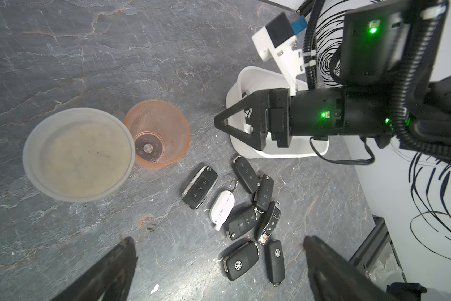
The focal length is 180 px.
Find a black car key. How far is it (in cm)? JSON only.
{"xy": [240, 260], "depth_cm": 28.2}
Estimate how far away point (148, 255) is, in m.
0.237
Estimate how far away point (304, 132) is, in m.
0.224
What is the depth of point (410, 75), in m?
0.151
